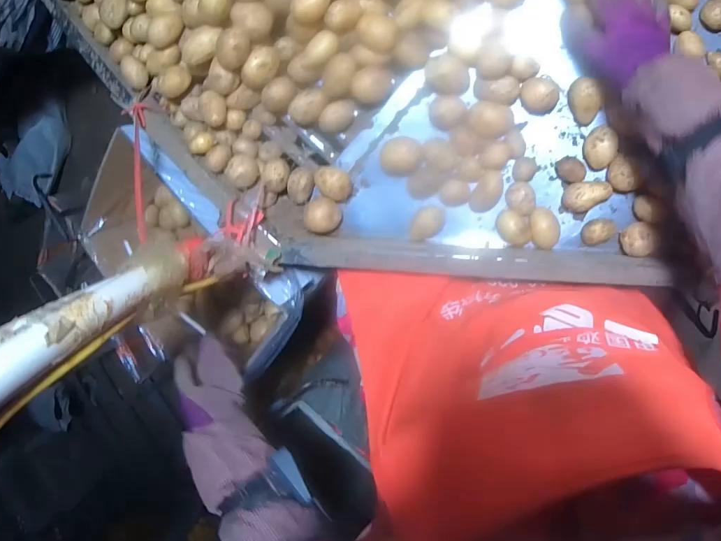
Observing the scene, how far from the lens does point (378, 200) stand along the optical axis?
0.540 m

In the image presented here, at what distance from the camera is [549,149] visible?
45.8cm

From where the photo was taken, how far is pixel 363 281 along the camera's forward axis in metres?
0.572

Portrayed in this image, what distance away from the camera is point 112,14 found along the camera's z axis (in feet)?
1.474

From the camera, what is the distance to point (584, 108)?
0.436 metres

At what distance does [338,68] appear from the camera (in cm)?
46.6

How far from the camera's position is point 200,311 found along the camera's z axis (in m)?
0.736

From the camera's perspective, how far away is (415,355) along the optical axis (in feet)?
1.586

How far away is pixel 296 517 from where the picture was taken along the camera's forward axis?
1.346 ft
